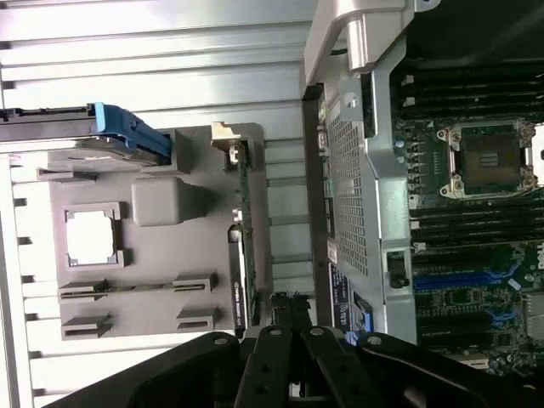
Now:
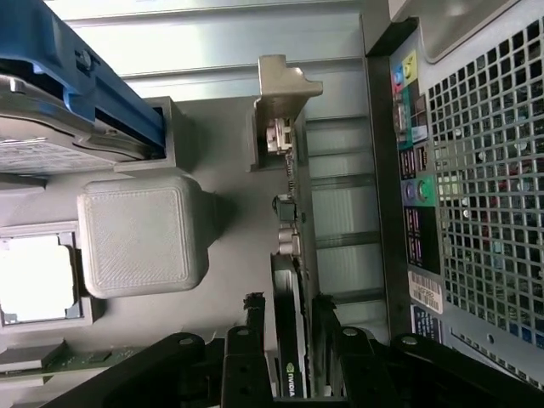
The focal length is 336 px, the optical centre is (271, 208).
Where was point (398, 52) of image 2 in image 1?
[320, 99]
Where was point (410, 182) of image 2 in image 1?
[326, 182]
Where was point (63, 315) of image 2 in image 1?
[105, 261]
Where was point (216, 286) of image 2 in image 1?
[202, 247]
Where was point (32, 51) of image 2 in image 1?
[119, 129]
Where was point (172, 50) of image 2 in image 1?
[177, 93]
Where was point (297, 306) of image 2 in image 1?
[239, 248]
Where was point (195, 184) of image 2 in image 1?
[179, 180]
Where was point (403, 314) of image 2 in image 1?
[323, 268]
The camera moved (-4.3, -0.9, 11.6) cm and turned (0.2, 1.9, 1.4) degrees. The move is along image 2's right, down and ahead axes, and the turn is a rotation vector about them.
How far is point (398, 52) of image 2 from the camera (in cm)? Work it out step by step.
In image 1: (320, 99)
Lens distortion: small
With the camera's turn undone = (320, 99) rotated by (-0.2, -1.9, -1.4) degrees = (306, 100)
Shift in x = 306 - 398 = -92 px
Pixels from centre = 306 - 271 = 35 px
Depth = (focal length * move right - pixels from centre * move ahead) / shift = (336 * (-4.3) - 35 * 11.6) / (-92) = (-1444.8 - 406) / (-92) = -1850.8 / (-92) = 20.1 cm
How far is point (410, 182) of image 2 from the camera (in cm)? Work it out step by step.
In image 1: (326, 182)
Lens distortion: small
With the camera's turn undone = (326, 182) rotated by (-0.2, -1.9, -1.4) degrees = (314, 182)
Shift in x = 314 - 410 = -96 px
Pixels from centre = 314 - 271 = 43 px
Depth = (focal length * move right - pixels from centre * move ahead) / shift = (336 * (-4.3) - 43 * 11.6) / (-96) = (-1444.8 - 498.8) / (-96) = -1943.6 / (-96) = 20.2 cm
